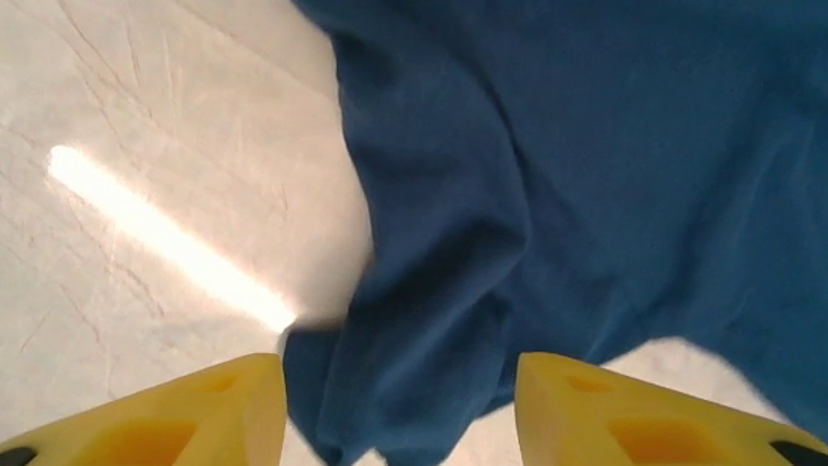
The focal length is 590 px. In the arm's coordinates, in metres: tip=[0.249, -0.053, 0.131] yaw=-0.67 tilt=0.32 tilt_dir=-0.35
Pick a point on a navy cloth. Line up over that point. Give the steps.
Navy cloth: pixel (600, 9)
Going straight down, the gripper lands at: (294, 152)
Offset right in the picture ≈ 0.105 m
Offset up in the picture ≈ 0.043 m
Picture right, in the arm's axes = (cos(yaw), sin(yaw)) = (cos(-0.67), sin(-0.67)) = (0.784, -0.621)
Picture up, in the arm's axes = (-sin(yaw), cos(yaw)) = (0.621, 0.784)
Move = offset right * picture right + offset up * picture up = 0.105 * (0.784, -0.621) + 0.043 * (0.621, 0.784) = (0.109, -0.031) m
Goal = tip + move = (0.249, -0.053) + (0.109, -0.031) = (0.358, -0.084) m
Length of the move = sqrt(0.109^2 + (-0.031)^2) = 0.113 m
Lined up already (within 0.02 m)? 0.113 >= 0.02, so no
